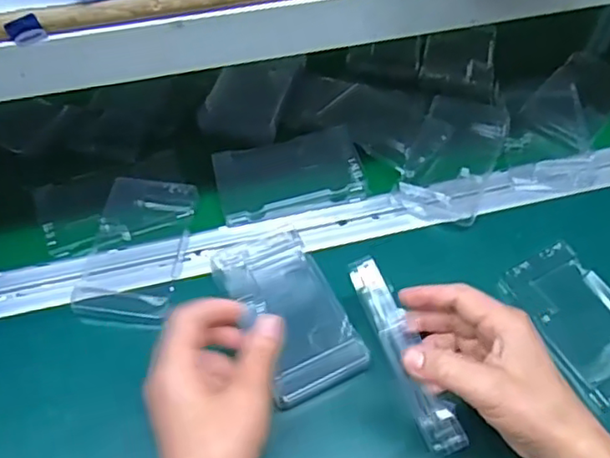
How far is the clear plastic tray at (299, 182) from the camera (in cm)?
54.9
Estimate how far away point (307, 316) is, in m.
0.457
